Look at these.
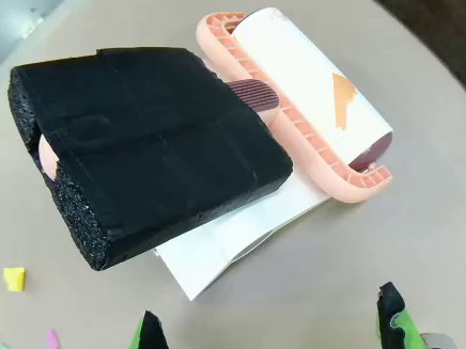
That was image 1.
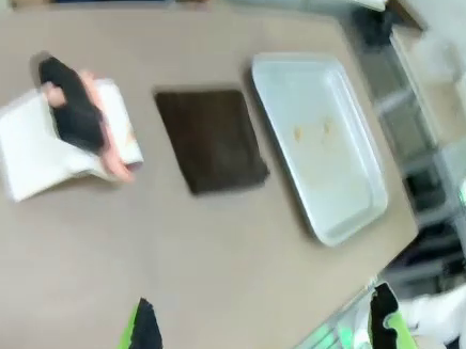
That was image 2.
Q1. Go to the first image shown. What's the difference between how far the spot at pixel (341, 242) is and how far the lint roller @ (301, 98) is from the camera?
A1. 3.9 cm behind.

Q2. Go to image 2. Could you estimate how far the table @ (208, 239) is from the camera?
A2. It's roughly 60.9 cm from the lens.

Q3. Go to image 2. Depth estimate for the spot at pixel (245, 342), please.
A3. Somewhere near 57.9 cm.

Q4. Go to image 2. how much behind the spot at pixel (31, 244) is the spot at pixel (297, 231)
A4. By about 34.4 cm.

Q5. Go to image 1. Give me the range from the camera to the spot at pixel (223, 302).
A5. Depth: 22.9 cm.

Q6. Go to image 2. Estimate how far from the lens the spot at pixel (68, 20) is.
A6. Looks like 54.9 cm.

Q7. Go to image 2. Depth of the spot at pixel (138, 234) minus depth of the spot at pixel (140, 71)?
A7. -9.0 cm, approximately.

